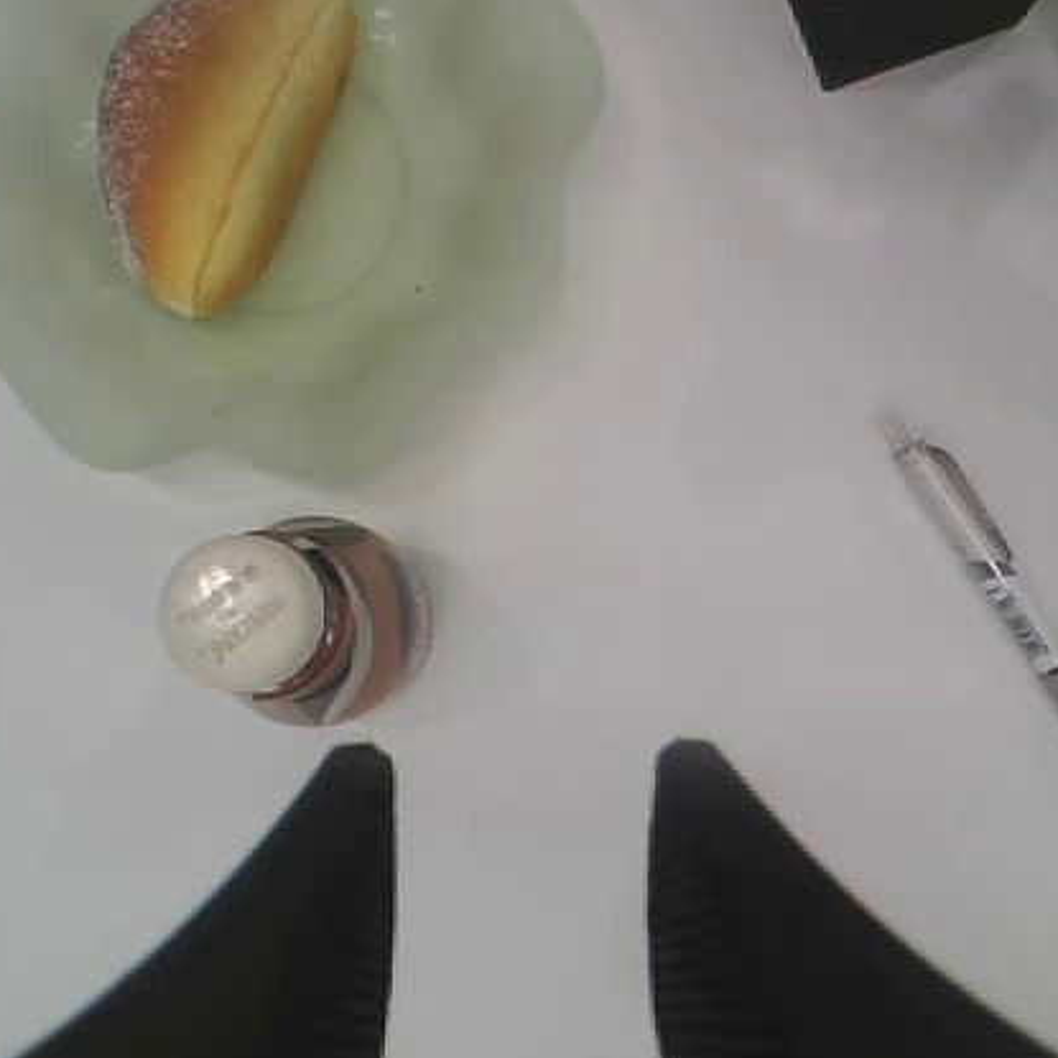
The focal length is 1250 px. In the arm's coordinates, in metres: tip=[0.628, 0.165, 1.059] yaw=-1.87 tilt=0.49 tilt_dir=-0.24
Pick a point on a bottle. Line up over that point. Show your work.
Bottle: at (297, 615)
Spot straight below the gripper: (536, 708)
Error right in the image ≈ -0.048 m
Error up in the image ≈ 0.025 m
Image right, in the arm's axes = (cos(yaw), sin(yaw)) = (cos(-1.87), sin(-1.87)) = (-0.295, -0.956)
Image up, in the arm's axes = (-sin(yaw), cos(yaw)) = (0.956, -0.295)
Move = error right × image right + error up × image up = -0.048 × (-0.295, -0.956) + 0.025 × (0.956, -0.295) = (0.038, 0.039) m
Goal = tip + move = (0.628, 0.165) + (0.038, 0.039) = (0.666, 0.204) m
Length of the move = √(0.038² + 0.039²) = 0.054 m
Lined up before moving (within 0.02 m)? 0.054 ≥ 0.02, so no
